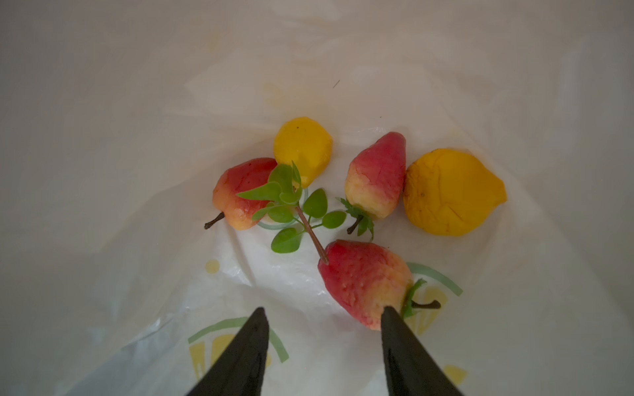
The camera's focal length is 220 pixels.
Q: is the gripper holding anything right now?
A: No, it's empty.
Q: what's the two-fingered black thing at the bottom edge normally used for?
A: Grasping and picking up objects.
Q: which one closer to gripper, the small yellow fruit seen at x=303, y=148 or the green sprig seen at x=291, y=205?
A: Relative to the fingertips, the closer of the small yellow fruit seen at x=303, y=148 and the green sprig seen at x=291, y=205 is the green sprig.
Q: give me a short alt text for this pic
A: Red and yellow fruits and a leafy green sprig lie on a pale, crinkled surface below a dark gripper.
